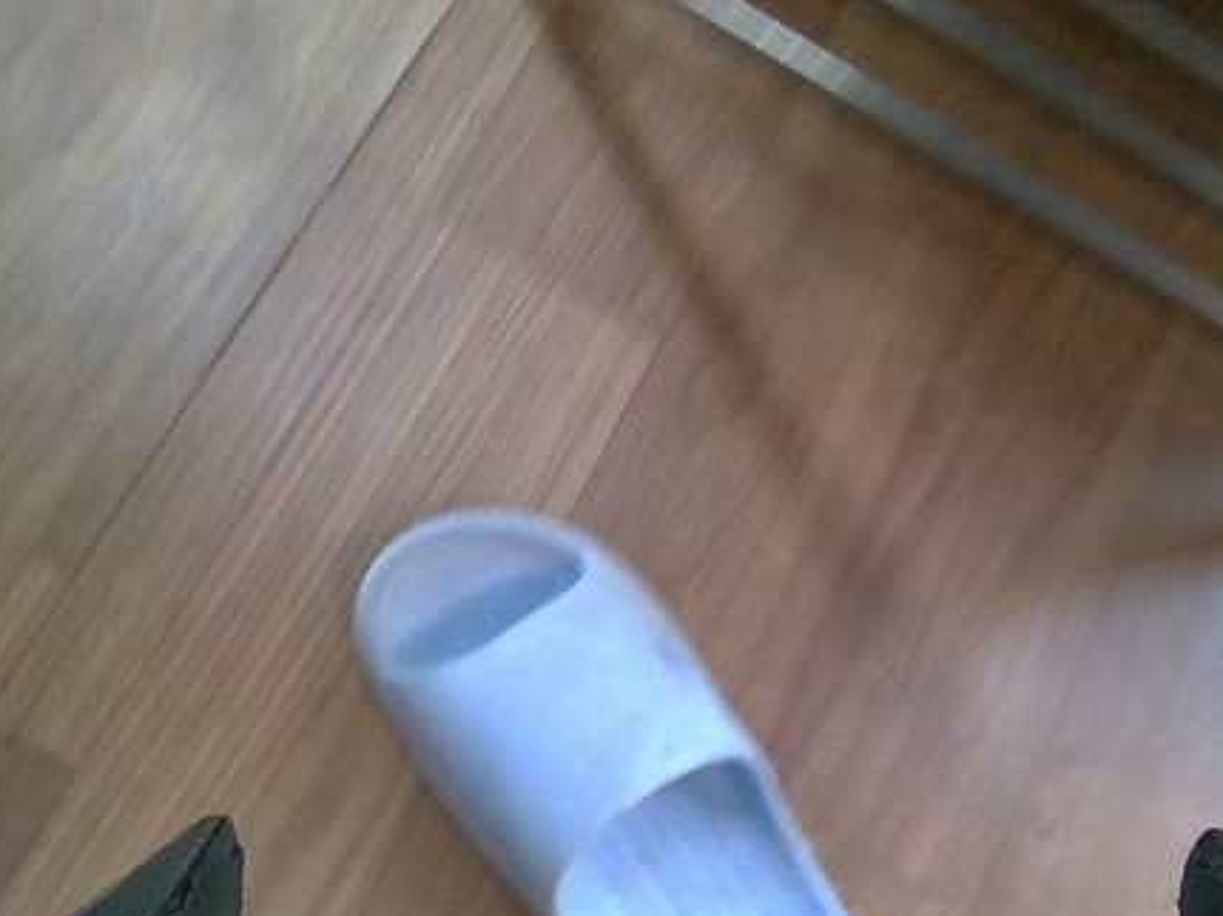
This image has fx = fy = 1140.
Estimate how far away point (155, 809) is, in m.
0.369
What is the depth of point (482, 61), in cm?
45.9
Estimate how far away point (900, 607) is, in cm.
44.5
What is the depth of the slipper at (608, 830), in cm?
35.7
